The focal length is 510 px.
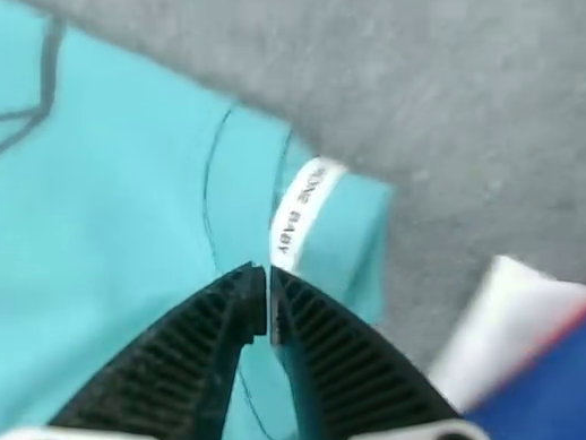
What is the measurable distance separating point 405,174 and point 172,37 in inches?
3.34

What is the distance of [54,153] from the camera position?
157mm

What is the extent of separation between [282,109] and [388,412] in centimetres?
10.2

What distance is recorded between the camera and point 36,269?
16.3cm

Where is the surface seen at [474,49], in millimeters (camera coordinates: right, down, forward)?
(58, -55, 163)

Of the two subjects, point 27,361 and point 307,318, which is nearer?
point 307,318

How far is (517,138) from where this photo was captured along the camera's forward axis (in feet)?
0.562

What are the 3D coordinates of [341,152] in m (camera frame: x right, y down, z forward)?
(0.016, -0.022, 0.166)

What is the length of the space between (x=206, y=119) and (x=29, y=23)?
56 mm

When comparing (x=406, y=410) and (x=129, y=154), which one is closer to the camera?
(x=406, y=410)

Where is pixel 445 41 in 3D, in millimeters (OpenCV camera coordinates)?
(48, -57, 162)

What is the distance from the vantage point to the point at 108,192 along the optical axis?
16.1 centimetres

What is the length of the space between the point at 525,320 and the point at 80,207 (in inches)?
6.00

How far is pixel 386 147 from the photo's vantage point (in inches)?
6.58

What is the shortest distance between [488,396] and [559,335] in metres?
0.032

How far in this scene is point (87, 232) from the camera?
0.163 metres

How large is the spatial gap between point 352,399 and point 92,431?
42 mm

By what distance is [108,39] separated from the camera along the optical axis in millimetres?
152

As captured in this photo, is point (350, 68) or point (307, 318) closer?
point (307, 318)

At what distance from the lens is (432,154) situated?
0.169m

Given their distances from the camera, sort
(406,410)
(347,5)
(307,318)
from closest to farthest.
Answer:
(406,410) < (307,318) < (347,5)

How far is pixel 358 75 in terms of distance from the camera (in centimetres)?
16.1

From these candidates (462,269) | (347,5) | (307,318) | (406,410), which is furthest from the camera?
(462,269)
